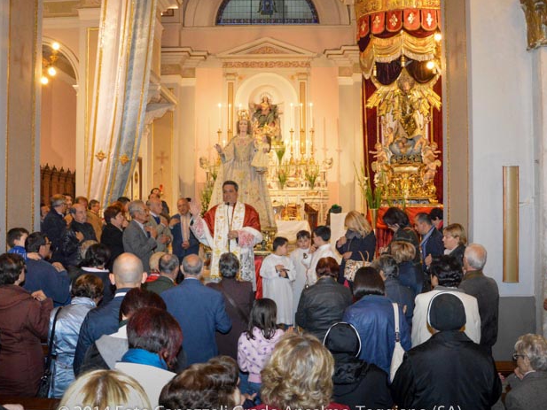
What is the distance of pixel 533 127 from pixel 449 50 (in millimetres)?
1430

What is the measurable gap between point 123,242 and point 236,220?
185 cm

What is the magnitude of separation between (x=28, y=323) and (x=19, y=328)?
7cm

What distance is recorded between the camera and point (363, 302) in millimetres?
4401

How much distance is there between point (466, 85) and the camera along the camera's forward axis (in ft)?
23.0

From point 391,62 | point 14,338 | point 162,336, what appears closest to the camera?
point 162,336

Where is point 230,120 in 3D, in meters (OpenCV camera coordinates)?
(-1.43, -2.76, 21.16)

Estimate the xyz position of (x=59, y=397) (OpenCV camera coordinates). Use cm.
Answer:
(-136, 122, 409)

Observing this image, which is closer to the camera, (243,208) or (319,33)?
(243,208)

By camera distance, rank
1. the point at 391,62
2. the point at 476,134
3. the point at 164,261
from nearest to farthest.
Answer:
the point at 164,261 < the point at 476,134 < the point at 391,62

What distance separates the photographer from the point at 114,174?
1040 cm

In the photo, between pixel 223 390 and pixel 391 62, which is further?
pixel 391 62

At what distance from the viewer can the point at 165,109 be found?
588 inches

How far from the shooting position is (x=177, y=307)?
178 inches

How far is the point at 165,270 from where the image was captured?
5063 mm

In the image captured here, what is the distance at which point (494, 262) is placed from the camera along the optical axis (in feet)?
22.1

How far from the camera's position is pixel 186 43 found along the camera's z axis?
71.6 ft

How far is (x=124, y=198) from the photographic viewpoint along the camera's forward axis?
9.69 metres

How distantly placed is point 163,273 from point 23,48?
3.78 meters

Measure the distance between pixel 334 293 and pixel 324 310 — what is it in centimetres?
15

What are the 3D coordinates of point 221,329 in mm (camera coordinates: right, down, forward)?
(-377, 901, 4652)

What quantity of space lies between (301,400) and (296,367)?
0.43 feet

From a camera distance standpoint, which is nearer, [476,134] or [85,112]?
[476,134]
